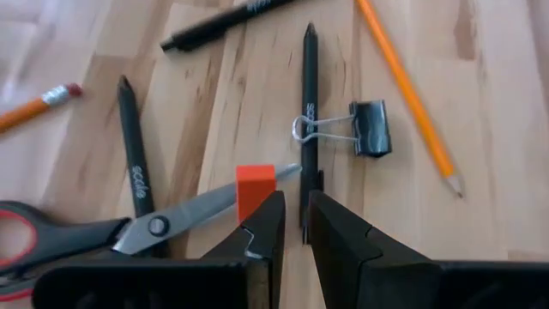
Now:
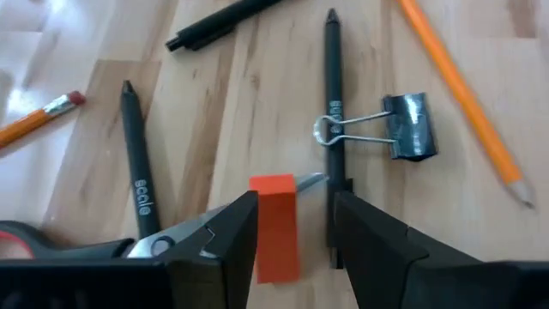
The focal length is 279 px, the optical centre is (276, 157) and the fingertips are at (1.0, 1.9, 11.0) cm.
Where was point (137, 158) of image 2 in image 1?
[133, 147]
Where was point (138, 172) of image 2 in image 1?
[134, 159]
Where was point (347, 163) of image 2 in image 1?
[319, 157]
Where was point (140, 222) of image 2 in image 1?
[135, 203]
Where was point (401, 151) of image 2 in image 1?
[363, 148]
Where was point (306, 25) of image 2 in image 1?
[288, 35]
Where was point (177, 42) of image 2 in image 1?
[171, 44]
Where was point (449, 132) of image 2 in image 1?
[402, 134]
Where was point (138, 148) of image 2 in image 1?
[134, 138]
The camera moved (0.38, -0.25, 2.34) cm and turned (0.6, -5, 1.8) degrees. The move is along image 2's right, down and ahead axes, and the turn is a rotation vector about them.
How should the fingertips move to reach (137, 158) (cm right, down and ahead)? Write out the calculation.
In image 1: (133, 147)
Lens distortion: small
With the camera's turn undone = (133, 147) rotated by (-0.6, 5, -1.8) degrees = (162, 154)
Parallax in x = 162 − 137 = 25 px
Pixels from centre = 162 − 276 = -114 px
Depth = (focal length × move right − pixels from centre × move ahead) / parallax = (279 × 0.38 − (-114) × 2.34) / 25 = (106.02 − (-266.76)) / 25 = 372.78 / 25 = 14.9 cm
Right of the camera = (x − centre x) × depth / focal length = (137 − 276) × 14.9 / 279 = -7.4 cm
Down from the camera = (y − centre y) × depth / focal length = (158 − 157) × 14.9 / 279 = 0.1 cm
From the fingertips = (right, down, depth) − fingertips = (-7.4, 0.1, 14.9) − (1.0, 1.9, 11.0) = (-8.4, -1.8, 3.9) cm
Would the fingertips close on that exact spot? no
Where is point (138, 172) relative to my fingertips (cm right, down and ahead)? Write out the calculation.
In image 1: (134, 159)
Lens distortion: small
With the camera's turn undone = (134, 159) rotated by (-0.6, 5, -1.8) degrees = (164, 166)
Parallax in x = 164 − 138 = 26 px
Pixels from centre = 164 − 276 = -112 px
Depth = (focal length × move right − pixels from centre × move ahead) / parallax = (279 × 0.38 − (-112) × 2.34) / 26 = (106.02 − (-262.08)) / 26 = 368.1 / 26 = 14.2 cm
Right of the camera = (x − centre x) × depth / focal length = (138 − 276) × 14.2 / 279 = -7.0 cm
Down from the camera = (y − centre y) × depth / focal length = (172 − 157) × 14.2 / 279 = 0.8 cm
From the fingertips = (right, down, depth) − fingertips = (-7.0, 0.8, 14.2) − (1.0, 1.9, 11.0) = (-8.0, -1.1, 3.2) cm
Would the fingertips close on that exact spot? no
